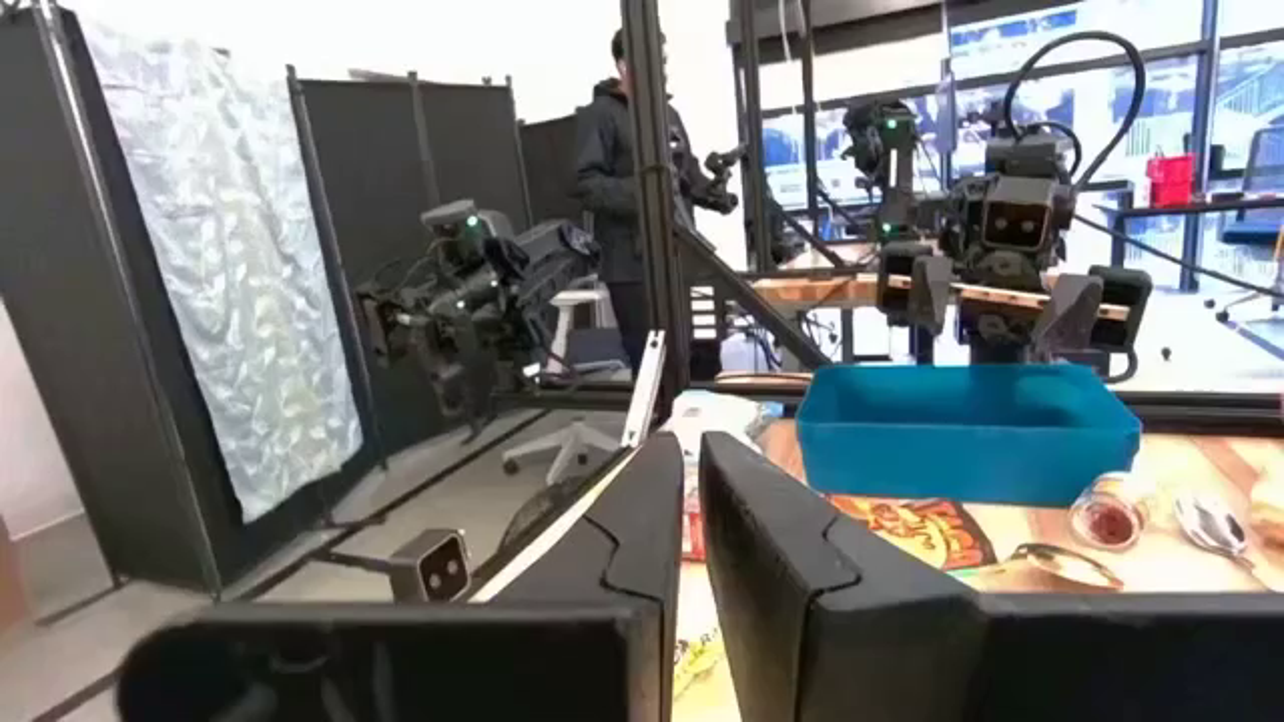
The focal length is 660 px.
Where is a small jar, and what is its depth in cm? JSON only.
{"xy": [1112, 504], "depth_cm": 43.1}
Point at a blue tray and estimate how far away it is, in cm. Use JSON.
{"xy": [1000, 434], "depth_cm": 48.1}
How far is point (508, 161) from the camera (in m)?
3.554
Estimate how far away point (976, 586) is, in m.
0.412
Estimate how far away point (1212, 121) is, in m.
3.391
